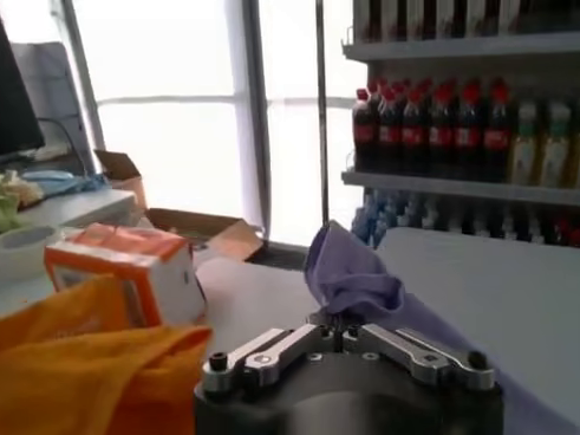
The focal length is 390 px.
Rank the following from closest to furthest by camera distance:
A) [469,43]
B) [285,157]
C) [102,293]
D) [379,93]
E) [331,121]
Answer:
[102,293]
[469,43]
[379,93]
[331,121]
[285,157]

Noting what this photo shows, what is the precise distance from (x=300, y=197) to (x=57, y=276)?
1716 millimetres

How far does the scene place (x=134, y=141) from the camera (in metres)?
2.504

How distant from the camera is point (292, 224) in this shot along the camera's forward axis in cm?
217.9

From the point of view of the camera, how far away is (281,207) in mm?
2170

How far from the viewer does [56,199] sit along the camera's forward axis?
89.2 centimetres

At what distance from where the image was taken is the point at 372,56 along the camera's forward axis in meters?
1.072

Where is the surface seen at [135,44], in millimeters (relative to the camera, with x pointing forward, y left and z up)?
(2248, 868, 973)

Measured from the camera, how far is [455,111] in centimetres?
102.1

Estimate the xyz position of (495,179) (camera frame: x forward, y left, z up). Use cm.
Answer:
(101.2, -55.0, 10.2)

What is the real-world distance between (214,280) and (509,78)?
116.3 centimetres

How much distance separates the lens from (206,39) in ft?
6.695

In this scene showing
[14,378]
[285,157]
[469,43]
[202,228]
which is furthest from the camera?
[202,228]

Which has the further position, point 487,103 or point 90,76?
point 90,76

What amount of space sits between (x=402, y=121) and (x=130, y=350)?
3.190 ft

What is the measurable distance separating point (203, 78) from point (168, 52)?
10.04 inches

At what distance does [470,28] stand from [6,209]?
109.1 centimetres

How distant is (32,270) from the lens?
559 millimetres

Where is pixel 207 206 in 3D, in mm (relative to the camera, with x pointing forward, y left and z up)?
(2429, 504, 68)

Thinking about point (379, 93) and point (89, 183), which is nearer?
point (89, 183)

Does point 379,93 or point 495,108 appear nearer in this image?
point 495,108

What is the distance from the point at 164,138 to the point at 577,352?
7.740ft

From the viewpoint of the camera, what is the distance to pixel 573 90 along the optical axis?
3.656 feet
